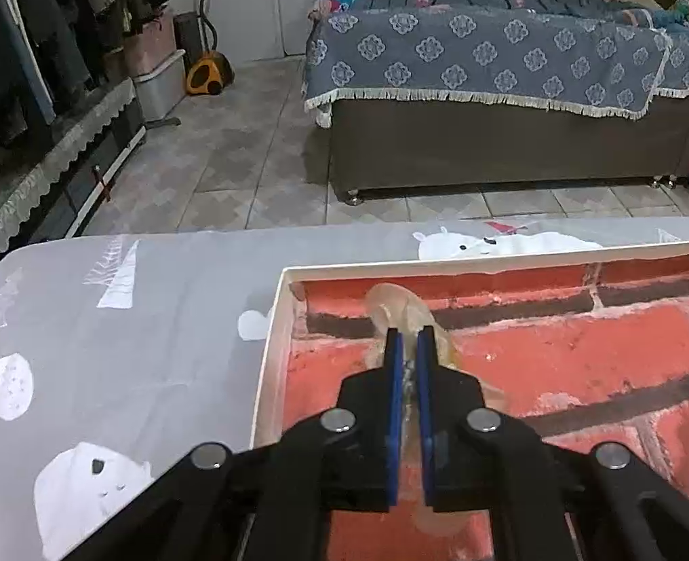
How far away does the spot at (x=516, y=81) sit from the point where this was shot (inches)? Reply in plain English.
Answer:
45.6 in from the camera.
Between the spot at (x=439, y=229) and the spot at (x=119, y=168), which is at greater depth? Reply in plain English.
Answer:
I think the spot at (x=119, y=168).
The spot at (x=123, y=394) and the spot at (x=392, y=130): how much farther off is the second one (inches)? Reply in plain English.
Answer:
The gap is 42.8 in.
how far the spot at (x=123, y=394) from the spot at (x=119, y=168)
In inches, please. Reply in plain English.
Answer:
They're about 85.7 in apart.
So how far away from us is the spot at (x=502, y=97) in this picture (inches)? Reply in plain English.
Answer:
47.3 in from the camera.
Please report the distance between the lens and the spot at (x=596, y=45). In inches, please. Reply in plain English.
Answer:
About 40.7 in from the camera.
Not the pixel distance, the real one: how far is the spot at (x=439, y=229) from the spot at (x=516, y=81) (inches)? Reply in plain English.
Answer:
Approximately 44.7 in.
